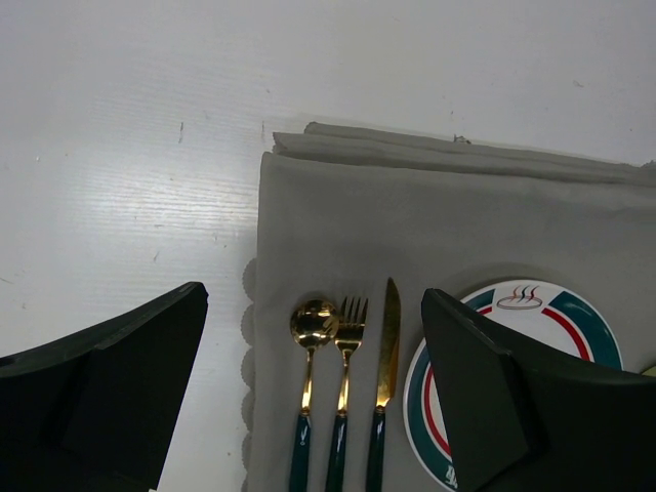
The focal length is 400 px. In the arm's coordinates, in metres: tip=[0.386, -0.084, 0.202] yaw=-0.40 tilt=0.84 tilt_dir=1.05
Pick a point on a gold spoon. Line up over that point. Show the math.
Gold spoon: pixel (315, 318)
Where the gripper would land: (292, 259)
Offset right in the image ≈ 0.017 m
Offset up in the image ≈ -0.046 m
Image right, in the arm's axes = (cos(yaw), sin(yaw)) = (cos(-0.40), sin(-0.40)) = (0.921, -0.389)
Image up, in the arm's axes = (-sin(yaw), cos(yaw)) = (0.389, 0.921)
Move = offset right × image right + offset up × image up = 0.017 × (0.921, -0.389) + (-0.046) × (0.389, 0.921) = (-0.002, -0.049) m
Target = tip + move = (0.386, -0.084) + (-0.002, -0.049) = (0.384, -0.133) m
Distance to move = √((-0.002)² + (-0.049)²) = 0.049 m
Lined up before the move (within 0.02 m)? 0.049 ≥ 0.02, so no
